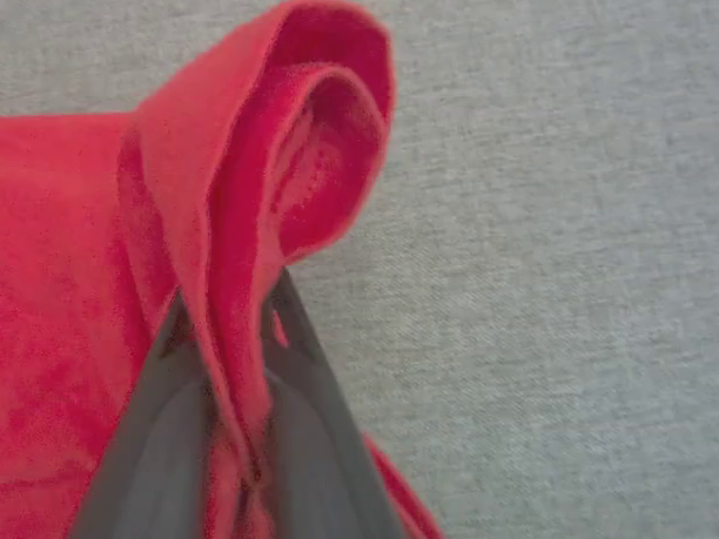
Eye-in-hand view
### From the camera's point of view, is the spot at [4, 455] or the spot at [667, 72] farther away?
The spot at [667, 72].

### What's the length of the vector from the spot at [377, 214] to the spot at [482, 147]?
About 1.1 in.

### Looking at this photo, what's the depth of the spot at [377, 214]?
About 5.5 in.

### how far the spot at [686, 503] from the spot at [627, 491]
About 0.5 in.

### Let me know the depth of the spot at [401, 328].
About 5.4 in.

